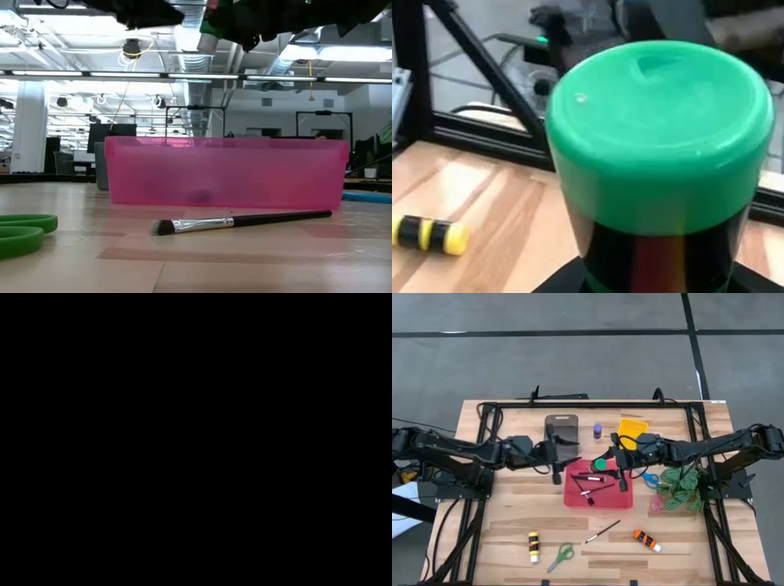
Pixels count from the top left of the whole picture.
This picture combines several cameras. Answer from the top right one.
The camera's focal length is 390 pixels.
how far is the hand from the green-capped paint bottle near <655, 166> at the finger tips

around 2.4 in

